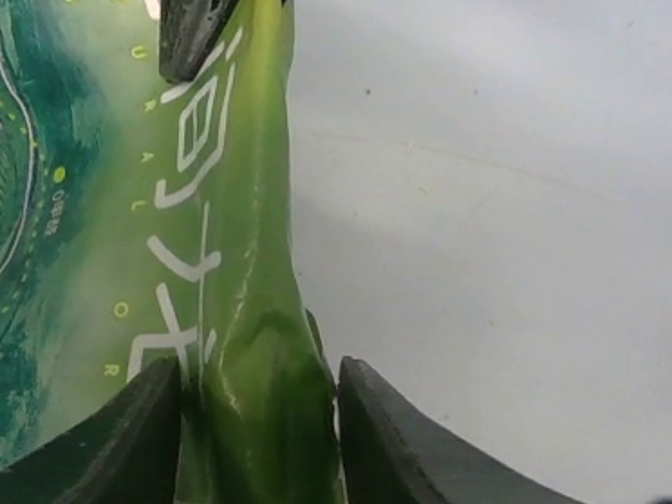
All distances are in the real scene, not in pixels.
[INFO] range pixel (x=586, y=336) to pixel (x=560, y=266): 4.7 centimeters
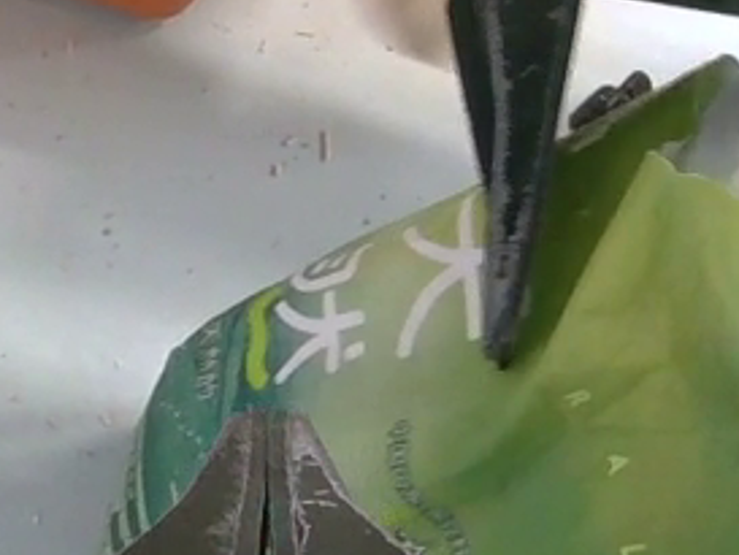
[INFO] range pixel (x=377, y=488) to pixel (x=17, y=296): 19.0 centimeters
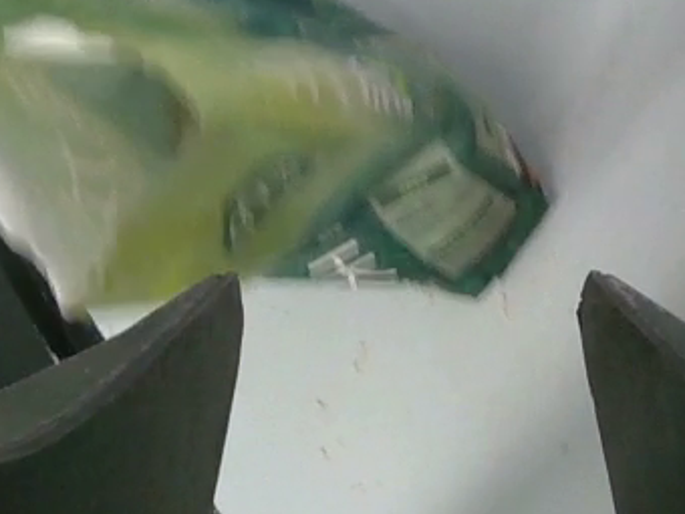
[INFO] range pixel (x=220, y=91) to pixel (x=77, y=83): 3.8 centimeters
